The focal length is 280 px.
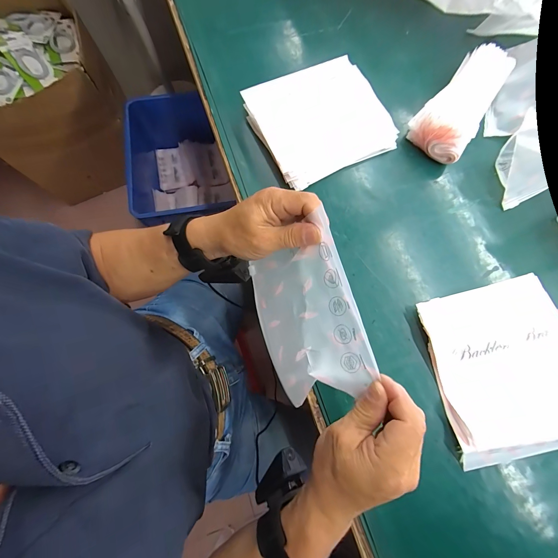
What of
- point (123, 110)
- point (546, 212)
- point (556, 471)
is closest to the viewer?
point (556, 471)

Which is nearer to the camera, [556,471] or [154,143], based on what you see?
[556,471]

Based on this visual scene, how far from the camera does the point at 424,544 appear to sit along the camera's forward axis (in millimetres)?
323

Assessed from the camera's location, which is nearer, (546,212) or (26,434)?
(26,434)

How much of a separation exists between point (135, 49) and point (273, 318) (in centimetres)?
150.7

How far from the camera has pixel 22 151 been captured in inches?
36.20

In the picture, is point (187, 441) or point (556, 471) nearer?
point (187, 441)

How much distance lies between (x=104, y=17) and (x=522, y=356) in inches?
64.68

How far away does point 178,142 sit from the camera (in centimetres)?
120.1

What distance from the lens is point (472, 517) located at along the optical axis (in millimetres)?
328

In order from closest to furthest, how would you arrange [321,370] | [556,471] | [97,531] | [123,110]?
[97,531]
[321,370]
[556,471]
[123,110]

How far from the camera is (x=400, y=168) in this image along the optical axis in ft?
1.44

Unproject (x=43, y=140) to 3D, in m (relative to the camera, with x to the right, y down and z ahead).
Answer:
(-0.766, -0.452, 0.900)

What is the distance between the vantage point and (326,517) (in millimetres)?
234

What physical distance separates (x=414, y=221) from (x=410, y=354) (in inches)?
7.63

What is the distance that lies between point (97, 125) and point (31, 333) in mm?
991

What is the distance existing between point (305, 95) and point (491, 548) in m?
0.65

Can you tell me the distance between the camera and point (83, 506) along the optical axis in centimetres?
17.3

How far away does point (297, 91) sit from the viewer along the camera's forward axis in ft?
1.43

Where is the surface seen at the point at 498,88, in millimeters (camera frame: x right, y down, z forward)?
(346, -300, 436)

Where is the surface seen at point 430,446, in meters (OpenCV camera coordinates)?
(0.188, 0.208, 0.343)

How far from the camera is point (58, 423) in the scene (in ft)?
0.59

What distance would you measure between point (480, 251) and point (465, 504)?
1.082ft
